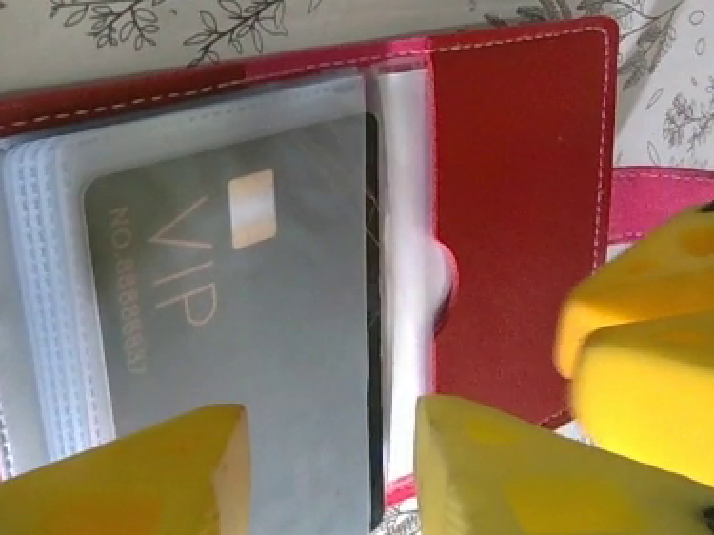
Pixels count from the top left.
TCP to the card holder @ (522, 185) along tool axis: 8.1 cm
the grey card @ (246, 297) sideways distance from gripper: 1.3 cm to the left
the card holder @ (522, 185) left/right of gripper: Right
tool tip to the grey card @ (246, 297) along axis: 2.6 cm
